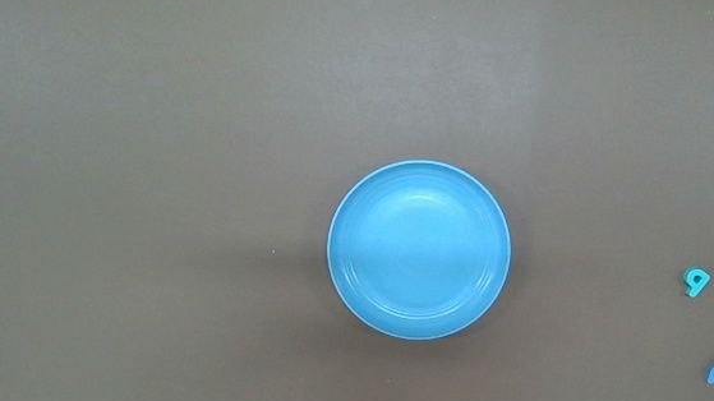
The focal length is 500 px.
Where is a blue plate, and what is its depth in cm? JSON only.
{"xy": [418, 245], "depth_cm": 55.3}
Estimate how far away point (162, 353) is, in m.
0.579
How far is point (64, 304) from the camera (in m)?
0.564
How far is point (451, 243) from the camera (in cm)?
55.3
